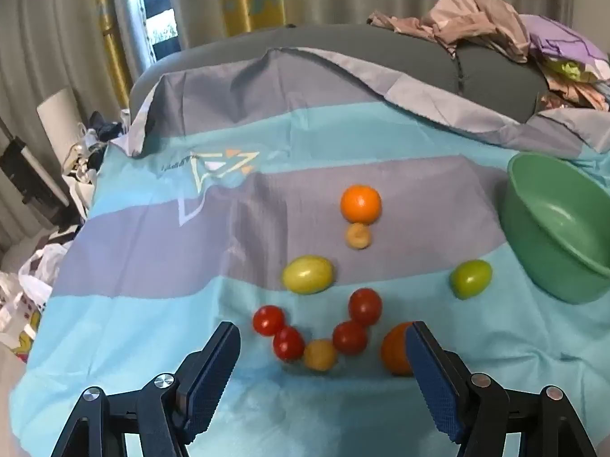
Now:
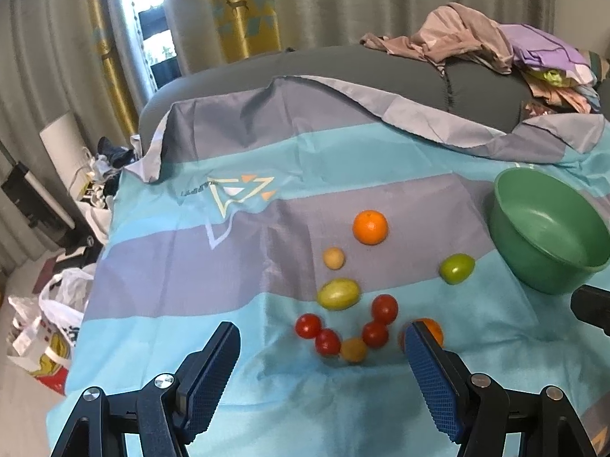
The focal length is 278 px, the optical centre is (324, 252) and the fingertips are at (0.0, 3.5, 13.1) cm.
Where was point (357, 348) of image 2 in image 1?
[323, 354]
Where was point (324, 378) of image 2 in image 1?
[275, 389]
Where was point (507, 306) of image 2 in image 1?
[517, 313]
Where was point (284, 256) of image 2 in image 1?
[251, 235]
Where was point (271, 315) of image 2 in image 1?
[225, 303]
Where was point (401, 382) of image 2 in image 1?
[377, 401]
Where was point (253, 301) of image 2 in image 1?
[208, 285]
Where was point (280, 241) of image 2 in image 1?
[250, 218]
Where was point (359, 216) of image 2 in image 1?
[349, 191]
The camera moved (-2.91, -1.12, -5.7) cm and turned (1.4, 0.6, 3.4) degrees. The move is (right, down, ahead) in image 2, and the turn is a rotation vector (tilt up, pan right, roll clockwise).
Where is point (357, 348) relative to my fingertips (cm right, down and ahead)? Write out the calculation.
Same point in image 1: (323, 354)
Lens distortion: small
Corrected for the turn = (323, 354) rotated by (-1.4, -0.6, -3.4) degrees = (326, 362)
Parallax in x = 326 - 357 = -31 px
Pixels from centre = 326 - 324 = 2 px
Depth = (focal length * move right - pixels from centre * move ahead) / parallax = (278 * (-2.91) - 2 * (-5.7)) / (-31) = (-808.98 - (-11.4)) / (-31) = -797.58 / (-31) = 25.7 cm
Right of the camera ≈ 3.1 cm
Down from the camera ≈ 9.4 cm
From the fingertips = (right, down, depth) - fingertips = (3.1, 9.4, 25.7) - (0.0, 3.5, 13.1) = (3.1, 5.9, 12.6) cm
Between the fingers? no
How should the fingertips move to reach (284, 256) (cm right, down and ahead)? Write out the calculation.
Same point in image 1: (251, 235)
Lens distortion: small
Corrected for the turn = (251, 235) rotated by (-1.4, -0.6, -3.4) degrees = (247, 246)
Parallax in x = 247 - 284 = -37 px
Pixels from centre = 247 - 324 = -77 px
Depth = (focal length * move right - pixels from centre * move ahead) / parallax = (278 * (-2.91) - (-77) * (-5.7)) / (-37) = (-808.98 - 438.9) / (-37) = -1247.88 / (-37) = 33.7 cm
Right of the camera ≈ -5.0 cm
Down from the camera ≈ 0.6 cm
From the fingertips = (right, down, depth) - fingertips = (-5.0, 0.6, 33.7) - (0.0, 3.5, 13.1) = (-5.0, -2.9, 20.6) cm
Between the fingers? no
